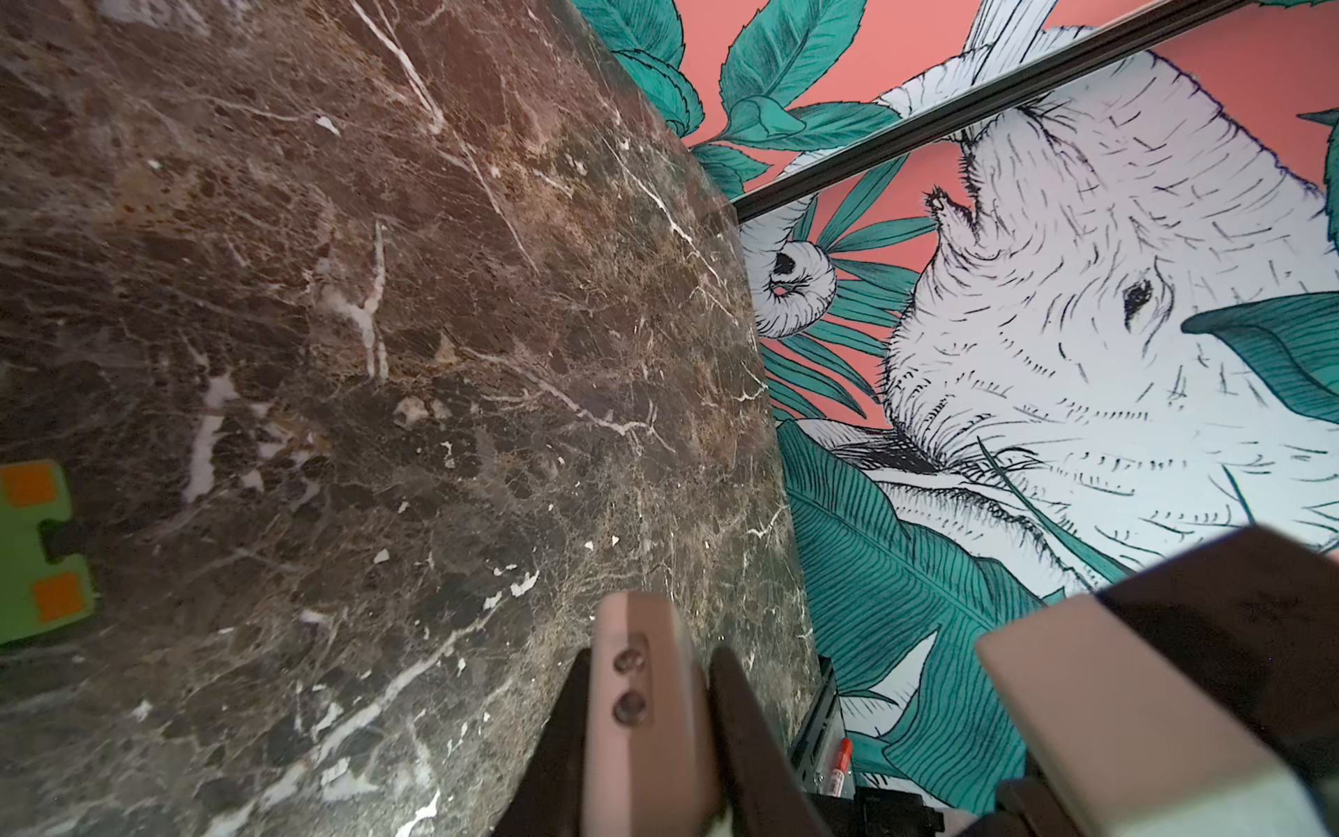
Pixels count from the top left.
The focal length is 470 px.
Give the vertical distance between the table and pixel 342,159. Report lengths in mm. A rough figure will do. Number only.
0
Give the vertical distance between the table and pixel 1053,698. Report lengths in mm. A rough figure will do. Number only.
205
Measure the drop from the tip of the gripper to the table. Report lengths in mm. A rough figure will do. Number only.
141
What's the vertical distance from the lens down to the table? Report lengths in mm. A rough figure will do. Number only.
197
